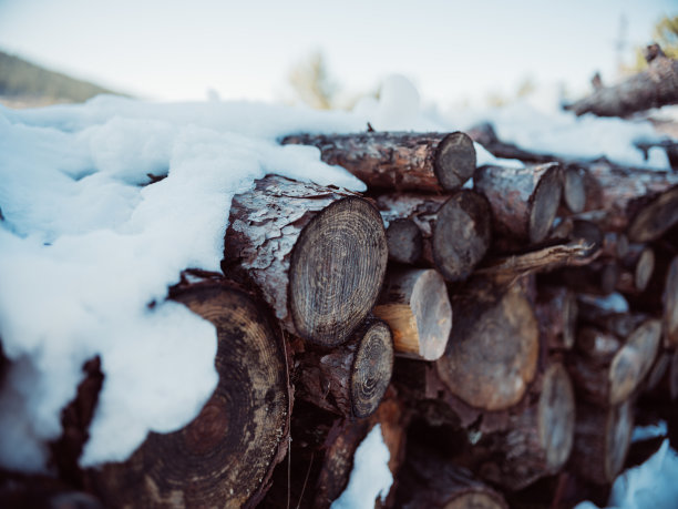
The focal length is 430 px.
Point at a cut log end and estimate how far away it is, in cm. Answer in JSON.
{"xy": [337, 271], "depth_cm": 56.7}
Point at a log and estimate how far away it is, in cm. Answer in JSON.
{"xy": [399, 159], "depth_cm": 78.8}
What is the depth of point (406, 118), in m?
1.030
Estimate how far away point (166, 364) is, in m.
0.452
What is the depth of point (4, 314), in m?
0.412
